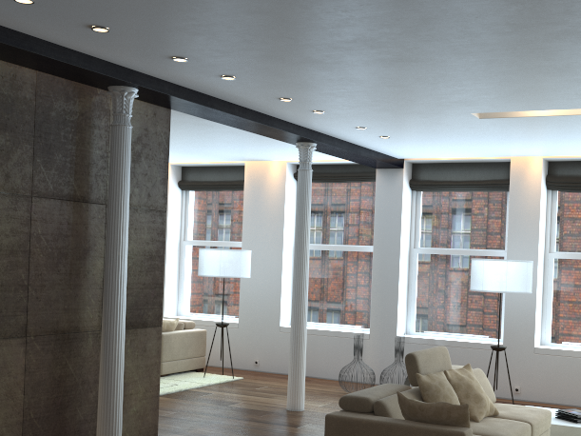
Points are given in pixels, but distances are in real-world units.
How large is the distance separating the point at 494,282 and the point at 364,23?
16.5 ft

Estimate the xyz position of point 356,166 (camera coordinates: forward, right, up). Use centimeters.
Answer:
(1181, 92, 72)

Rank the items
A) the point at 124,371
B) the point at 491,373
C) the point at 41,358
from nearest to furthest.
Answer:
the point at 41,358 → the point at 124,371 → the point at 491,373

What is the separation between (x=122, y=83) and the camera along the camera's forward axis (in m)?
6.46

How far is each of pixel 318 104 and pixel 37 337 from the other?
3046 mm

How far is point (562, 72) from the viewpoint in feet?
19.0

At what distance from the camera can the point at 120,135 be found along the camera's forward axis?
659 centimetres

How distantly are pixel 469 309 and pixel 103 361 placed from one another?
5796mm

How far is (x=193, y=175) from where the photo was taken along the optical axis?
13.2m

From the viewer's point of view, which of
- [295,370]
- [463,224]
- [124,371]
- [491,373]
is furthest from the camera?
[463,224]

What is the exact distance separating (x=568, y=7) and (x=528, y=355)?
6609 mm

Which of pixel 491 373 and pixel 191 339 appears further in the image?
pixel 191 339

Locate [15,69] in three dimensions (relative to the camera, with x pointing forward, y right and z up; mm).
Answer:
(6058, -1899, 1019)

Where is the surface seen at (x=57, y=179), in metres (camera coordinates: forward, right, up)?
(6.39, -1.72, 0.28)

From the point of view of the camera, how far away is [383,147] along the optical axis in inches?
391

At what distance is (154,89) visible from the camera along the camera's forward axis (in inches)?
263

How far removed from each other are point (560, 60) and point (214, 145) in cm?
577

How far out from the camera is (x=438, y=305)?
11118 millimetres

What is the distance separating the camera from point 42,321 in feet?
20.5

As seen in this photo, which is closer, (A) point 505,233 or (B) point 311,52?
(B) point 311,52

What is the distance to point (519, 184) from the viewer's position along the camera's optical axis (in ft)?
34.0

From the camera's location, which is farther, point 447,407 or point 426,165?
point 426,165

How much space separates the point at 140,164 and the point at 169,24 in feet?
7.36
